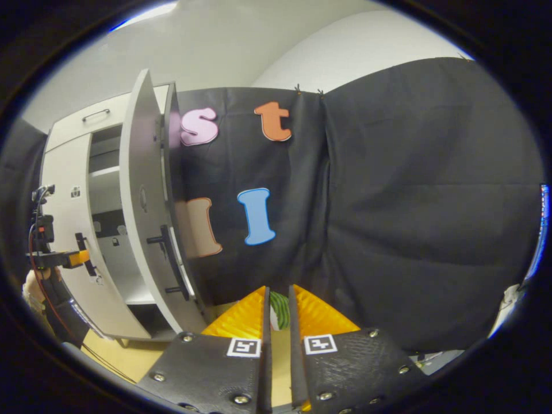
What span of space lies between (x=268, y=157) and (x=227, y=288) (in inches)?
31.13

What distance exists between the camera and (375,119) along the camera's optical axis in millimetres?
635

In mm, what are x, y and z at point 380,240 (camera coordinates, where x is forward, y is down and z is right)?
(688, 157, 444)

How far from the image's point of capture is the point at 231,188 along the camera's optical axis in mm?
829

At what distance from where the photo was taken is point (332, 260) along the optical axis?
3.283ft

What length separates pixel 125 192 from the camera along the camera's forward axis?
178 mm

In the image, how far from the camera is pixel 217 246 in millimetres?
827

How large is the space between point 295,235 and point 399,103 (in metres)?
0.870

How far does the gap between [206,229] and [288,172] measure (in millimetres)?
511

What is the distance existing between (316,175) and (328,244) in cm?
43.6

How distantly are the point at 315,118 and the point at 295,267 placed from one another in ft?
3.135

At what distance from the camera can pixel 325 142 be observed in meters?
0.931

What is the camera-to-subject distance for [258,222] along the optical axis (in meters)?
0.880

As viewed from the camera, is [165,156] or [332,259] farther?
[332,259]

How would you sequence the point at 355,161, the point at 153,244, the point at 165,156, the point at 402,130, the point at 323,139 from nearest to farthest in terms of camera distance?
the point at 153,244
the point at 165,156
the point at 402,130
the point at 355,161
the point at 323,139

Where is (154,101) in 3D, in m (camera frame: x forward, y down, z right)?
(0.281, -0.271, -0.270)

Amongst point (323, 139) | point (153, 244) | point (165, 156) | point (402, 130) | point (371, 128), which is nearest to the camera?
point (153, 244)

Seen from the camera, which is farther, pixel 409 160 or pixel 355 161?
pixel 355 161

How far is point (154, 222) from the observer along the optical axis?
282 mm

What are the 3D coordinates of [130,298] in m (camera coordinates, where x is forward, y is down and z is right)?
(0.385, 0.330, -0.472)

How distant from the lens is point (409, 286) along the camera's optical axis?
551 millimetres

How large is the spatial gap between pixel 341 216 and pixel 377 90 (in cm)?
72.4

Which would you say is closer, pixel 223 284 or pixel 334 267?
pixel 223 284
